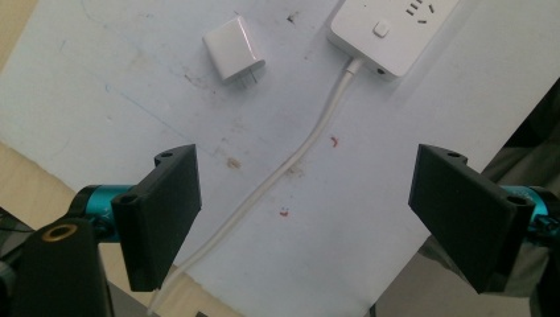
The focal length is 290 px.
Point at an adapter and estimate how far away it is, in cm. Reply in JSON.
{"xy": [234, 49], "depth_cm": 27.8}
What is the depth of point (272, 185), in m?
0.318
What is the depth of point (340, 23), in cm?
26.8
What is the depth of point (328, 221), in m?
0.319
